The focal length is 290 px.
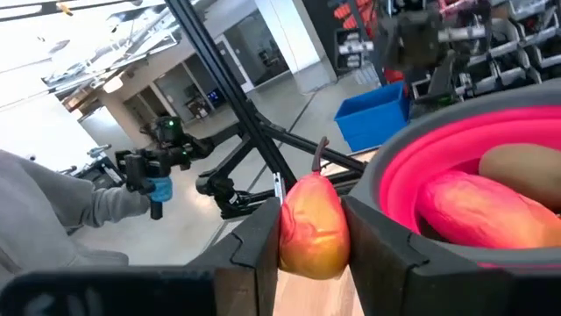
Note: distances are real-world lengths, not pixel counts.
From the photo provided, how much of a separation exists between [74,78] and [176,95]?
1.65 meters

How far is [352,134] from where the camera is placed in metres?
2.22

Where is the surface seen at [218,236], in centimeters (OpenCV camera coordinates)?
(-57.0, 69.2, 254.6)

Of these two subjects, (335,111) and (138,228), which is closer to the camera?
(335,111)

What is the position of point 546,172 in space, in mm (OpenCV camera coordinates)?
(197, 9, 208)

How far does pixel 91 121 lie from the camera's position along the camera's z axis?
5057mm

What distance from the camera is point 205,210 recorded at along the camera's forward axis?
124.92 inches

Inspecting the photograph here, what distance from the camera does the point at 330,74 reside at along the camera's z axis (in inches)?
187.96

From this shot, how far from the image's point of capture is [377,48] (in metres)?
0.36

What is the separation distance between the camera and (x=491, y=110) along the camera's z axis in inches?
10.40

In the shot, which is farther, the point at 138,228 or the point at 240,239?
the point at 138,228

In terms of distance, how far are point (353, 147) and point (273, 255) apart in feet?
7.45

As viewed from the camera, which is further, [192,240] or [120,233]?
[120,233]

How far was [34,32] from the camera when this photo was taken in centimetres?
392.7

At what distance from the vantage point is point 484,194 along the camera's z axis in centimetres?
20.5

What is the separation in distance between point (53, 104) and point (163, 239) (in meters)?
3.53

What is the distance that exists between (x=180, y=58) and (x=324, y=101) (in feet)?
10.01
